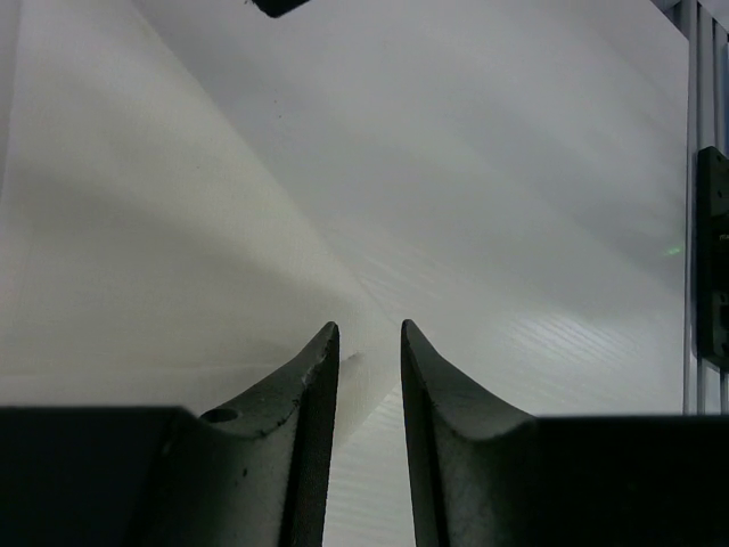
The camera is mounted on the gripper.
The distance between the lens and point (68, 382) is six inches.
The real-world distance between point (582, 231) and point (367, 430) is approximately eight inches.
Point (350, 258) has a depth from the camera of eight inches.
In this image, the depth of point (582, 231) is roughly twelve inches.
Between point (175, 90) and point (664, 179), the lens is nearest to point (175, 90).
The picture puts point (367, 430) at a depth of seven inches.
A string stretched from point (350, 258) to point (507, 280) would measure four inches.
